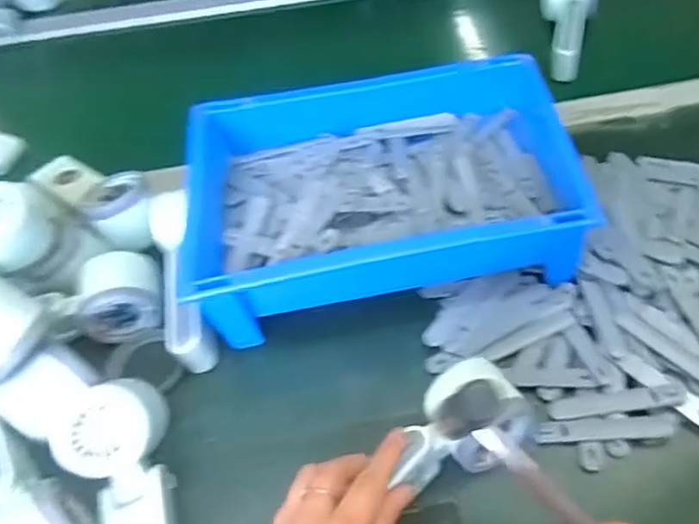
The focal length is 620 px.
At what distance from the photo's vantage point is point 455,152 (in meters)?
0.532

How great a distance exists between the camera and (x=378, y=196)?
506 mm

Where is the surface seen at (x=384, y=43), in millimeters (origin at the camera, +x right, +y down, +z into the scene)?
(66, -396, 1121)

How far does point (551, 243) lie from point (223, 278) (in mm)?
245

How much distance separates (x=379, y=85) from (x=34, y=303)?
1.079ft

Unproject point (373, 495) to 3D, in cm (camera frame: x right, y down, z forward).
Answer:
(1.5, 13.4, 36.1)

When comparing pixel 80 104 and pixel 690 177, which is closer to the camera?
pixel 690 177

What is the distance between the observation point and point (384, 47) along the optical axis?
1125 mm

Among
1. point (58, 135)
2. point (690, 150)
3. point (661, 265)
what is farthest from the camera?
point (58, 135)

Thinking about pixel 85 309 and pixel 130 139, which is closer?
pixel 85 309

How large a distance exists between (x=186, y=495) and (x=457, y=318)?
0.744 feet

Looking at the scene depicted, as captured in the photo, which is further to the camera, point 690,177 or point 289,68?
point 289,68

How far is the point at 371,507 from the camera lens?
356 mm

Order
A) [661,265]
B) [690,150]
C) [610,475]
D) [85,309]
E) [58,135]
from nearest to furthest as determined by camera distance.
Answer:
[610,475], [661,265], [85,309], [690,150], [58,135]

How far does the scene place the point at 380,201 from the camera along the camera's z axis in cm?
50.0

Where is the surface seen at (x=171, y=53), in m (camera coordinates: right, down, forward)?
(-0.299, -0.361, 1.126)

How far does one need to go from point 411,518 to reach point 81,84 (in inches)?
36.67

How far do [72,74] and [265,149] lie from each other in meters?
0.622

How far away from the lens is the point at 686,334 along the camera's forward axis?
1.412 ft

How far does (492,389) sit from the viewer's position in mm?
317

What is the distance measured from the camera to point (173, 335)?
490mm

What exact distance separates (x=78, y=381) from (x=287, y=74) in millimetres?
846

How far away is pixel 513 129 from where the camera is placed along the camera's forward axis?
56.7 cm
